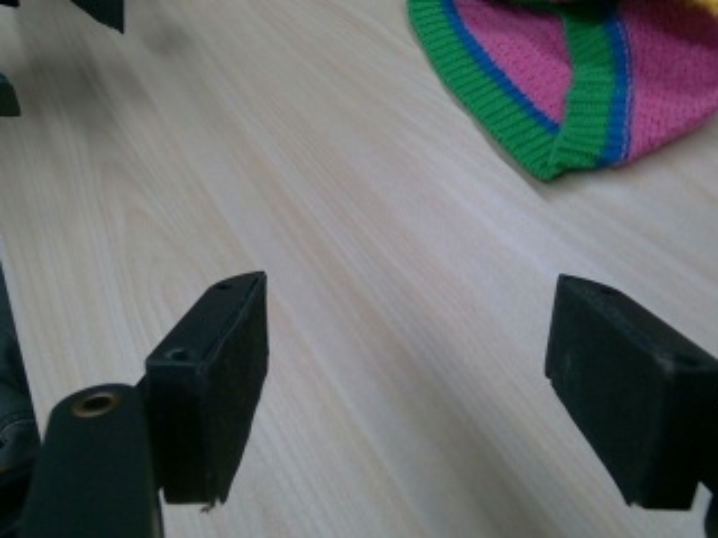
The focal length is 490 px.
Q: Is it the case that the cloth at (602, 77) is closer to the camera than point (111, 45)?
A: Yes.
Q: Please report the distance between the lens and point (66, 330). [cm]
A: 21.3 cm.
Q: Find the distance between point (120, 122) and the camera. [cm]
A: 27.6 cm.
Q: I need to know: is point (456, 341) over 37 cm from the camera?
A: No.
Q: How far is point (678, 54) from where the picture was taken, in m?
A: 0.185 m.
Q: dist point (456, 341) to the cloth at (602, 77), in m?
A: 0.123 m.
